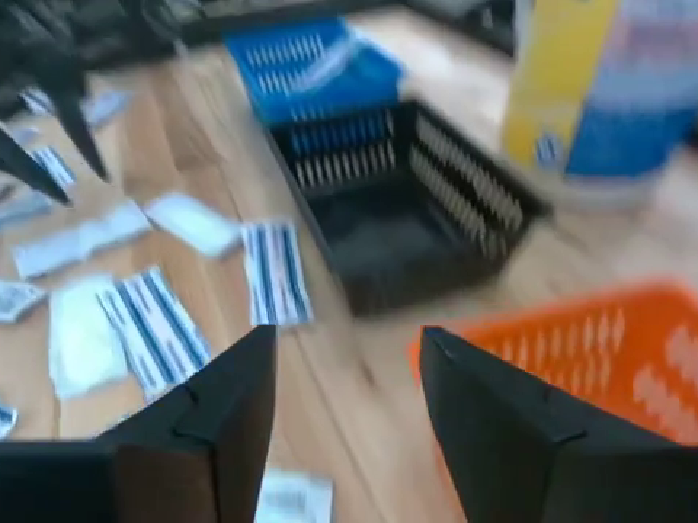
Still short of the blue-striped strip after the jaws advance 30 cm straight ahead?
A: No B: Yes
A
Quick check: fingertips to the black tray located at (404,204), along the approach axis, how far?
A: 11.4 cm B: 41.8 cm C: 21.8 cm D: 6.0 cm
C
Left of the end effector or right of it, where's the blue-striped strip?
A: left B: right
A
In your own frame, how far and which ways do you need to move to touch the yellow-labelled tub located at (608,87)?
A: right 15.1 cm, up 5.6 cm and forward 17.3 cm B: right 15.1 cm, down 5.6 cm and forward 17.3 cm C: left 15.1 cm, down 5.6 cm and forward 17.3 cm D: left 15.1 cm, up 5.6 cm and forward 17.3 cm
A
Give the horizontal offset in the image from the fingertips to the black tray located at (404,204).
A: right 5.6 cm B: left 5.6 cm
A
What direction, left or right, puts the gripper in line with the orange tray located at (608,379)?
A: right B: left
A
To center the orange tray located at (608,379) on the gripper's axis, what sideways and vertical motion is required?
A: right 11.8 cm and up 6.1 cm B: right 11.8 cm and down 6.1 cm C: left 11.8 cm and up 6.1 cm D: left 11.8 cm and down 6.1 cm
B
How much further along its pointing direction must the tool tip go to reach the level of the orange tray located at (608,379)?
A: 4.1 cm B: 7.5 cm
B
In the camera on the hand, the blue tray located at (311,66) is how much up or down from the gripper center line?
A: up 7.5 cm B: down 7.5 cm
A
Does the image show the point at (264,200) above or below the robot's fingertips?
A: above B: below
A
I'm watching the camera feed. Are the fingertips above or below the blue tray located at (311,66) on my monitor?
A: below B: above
A
